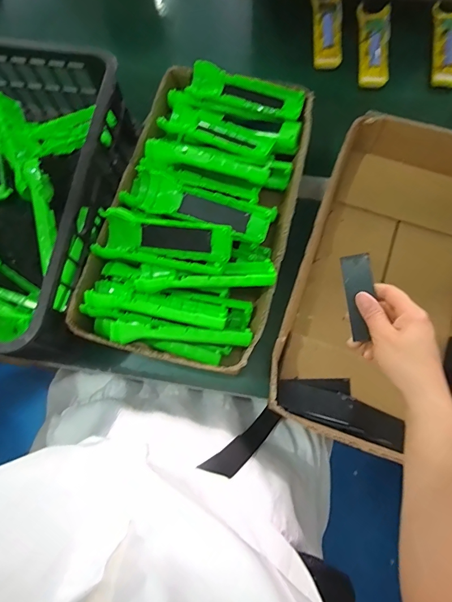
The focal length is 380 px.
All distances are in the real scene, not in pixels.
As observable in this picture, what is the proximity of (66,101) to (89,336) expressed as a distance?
39.5cm

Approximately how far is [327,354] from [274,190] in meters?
0.246

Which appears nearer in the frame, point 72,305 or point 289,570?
point 289,570

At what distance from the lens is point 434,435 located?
31.5 centimetres

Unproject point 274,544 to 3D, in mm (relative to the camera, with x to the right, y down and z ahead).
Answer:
(41, 208, 338)

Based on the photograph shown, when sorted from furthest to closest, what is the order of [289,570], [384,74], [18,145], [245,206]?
[384,74]
[18,145]
[245,206]
[289,570]

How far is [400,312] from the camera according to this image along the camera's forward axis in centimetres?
37.1

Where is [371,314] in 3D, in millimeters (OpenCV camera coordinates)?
(148, 13, 385)

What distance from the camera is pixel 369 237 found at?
54.8 centimetres

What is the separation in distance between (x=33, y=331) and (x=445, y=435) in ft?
1.297

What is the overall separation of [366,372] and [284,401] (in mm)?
110

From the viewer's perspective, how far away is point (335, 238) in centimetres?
54.5

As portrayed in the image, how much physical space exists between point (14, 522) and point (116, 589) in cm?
7.7

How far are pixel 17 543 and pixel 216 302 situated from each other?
0.989ft

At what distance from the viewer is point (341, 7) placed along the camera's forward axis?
2.107 feet

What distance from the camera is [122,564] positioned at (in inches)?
8.96

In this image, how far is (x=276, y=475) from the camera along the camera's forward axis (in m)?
0.421

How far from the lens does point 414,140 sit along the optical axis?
0.525 m

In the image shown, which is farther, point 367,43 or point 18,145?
point 367,43

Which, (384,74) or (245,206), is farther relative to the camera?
(384,74)

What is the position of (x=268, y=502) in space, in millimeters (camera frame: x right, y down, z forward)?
(40, 191, 371)

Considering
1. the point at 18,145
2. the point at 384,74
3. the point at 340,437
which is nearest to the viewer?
the point at 340,437

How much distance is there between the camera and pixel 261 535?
0.337 meters
